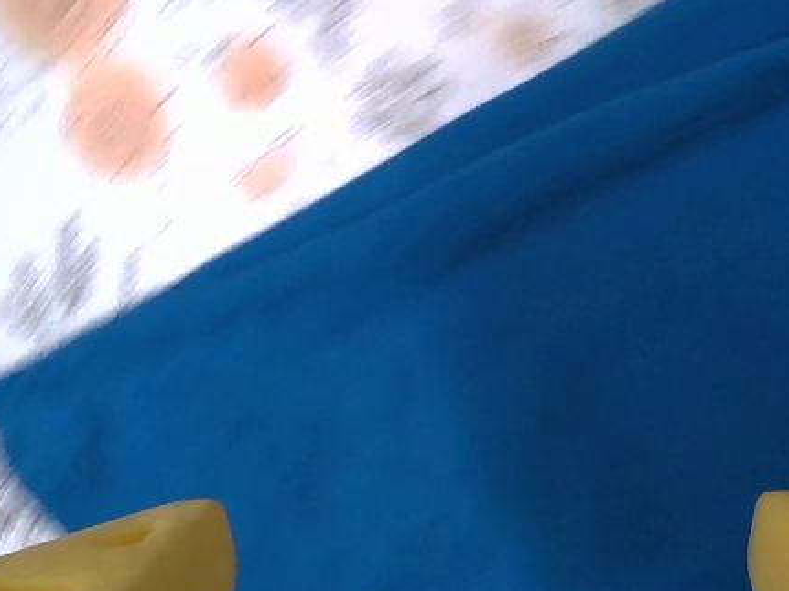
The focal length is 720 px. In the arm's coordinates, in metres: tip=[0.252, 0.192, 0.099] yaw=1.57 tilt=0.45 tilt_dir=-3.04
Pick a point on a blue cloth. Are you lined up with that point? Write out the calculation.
Blue cloth: at (487, 405)
Where the gripper would land: (504, 407)
Error right in the picture ≈ -0.004 m
Error up in the picture ≈ 0.000 m
Picture right, in the arm's axes = (cos(yaw), sin(yaw)) = (cos(1.57), sin(1.57)) = (0.001, 1.000)
Picture up, in the arm's axes = (-sin(yaw), cos(yaw)) = (-1.000, 0.001)
Move = error right × picture right + error up × picture up = -0.004 × (0.001, 1.000) + 0.000 × (-1.000, 0.001) = (0.000, -0.004) m
Target = tip + move = (0.252, 0.192) + (0.000, -0.004) = (0.252, 0.188) m
Distance to move = √(0.000² + (-0.004)²) = 0.004 m
Lined up (within 0.02 m)? 0.004 < 0.02, so yes
